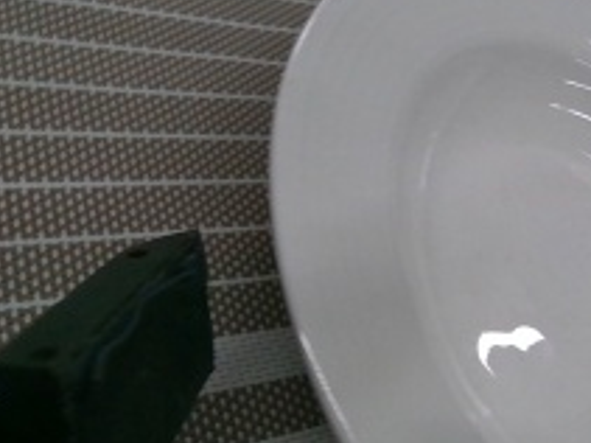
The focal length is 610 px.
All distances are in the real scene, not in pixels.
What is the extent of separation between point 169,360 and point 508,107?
13.9 cm

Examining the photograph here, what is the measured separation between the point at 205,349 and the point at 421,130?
0.086 meters

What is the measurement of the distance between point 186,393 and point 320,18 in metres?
0.088

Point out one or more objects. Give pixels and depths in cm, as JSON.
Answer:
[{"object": "plate", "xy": [539, 264], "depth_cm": 16.9}, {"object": "placemat", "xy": [21, 127], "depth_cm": 14.2}]

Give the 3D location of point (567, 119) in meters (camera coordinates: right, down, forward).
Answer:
(0.090, -0.034, 0.191)

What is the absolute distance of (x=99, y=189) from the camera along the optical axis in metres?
0.141

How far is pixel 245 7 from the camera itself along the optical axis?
0.609ft

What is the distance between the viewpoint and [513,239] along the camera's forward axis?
0.169 metres

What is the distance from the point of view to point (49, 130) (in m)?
0.144

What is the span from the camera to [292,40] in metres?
0.186

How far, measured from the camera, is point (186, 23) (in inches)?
6.85

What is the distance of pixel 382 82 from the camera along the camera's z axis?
14.4cm

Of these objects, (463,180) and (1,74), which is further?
(463,180)

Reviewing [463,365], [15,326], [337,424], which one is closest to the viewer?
[337,424]

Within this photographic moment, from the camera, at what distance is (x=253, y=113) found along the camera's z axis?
0.546 ft

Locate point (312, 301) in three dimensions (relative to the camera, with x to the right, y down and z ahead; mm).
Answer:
(3, 14, 104)

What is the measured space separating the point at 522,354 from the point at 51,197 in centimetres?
11.7
